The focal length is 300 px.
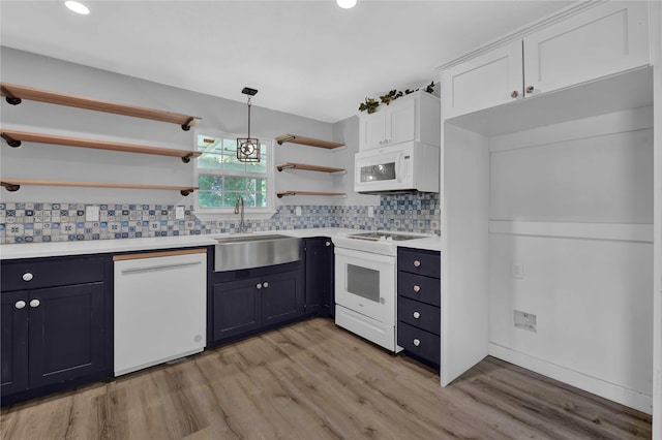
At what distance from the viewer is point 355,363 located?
2.36 meters

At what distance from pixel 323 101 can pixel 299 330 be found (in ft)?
8.06

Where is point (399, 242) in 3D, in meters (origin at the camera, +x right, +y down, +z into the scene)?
(0.56, 0.18, 2.43)

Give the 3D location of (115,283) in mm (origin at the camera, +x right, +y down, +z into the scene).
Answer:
(-1495, 441, 2086)

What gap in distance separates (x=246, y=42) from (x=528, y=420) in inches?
119

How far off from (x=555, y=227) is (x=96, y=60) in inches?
147

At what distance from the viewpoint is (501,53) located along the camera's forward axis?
1.77 meters

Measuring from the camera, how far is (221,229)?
3.20 metres

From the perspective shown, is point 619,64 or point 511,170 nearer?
point 619,64

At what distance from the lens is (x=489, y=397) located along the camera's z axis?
1.93 meters

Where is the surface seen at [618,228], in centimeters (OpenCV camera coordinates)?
(178, 5, 186)

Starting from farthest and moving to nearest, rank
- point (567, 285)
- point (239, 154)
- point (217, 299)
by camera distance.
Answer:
point (239, 154), point (217, 299), point (567, 285)

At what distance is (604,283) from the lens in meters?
1.93

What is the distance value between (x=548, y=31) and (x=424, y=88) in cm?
141

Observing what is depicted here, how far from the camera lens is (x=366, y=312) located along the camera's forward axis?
2.71 metres

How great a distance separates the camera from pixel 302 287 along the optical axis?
3.14m

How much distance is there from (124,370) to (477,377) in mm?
2519

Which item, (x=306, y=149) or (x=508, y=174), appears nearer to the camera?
(x=508, y=174)

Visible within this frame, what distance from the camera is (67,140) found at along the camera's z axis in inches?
88.8

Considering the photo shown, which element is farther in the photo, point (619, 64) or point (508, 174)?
point (508, 174)

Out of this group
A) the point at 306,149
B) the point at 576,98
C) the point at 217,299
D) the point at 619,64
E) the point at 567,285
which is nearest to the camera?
the point at 619,64

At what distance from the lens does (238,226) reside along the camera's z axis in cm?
332

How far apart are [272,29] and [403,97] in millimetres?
1253
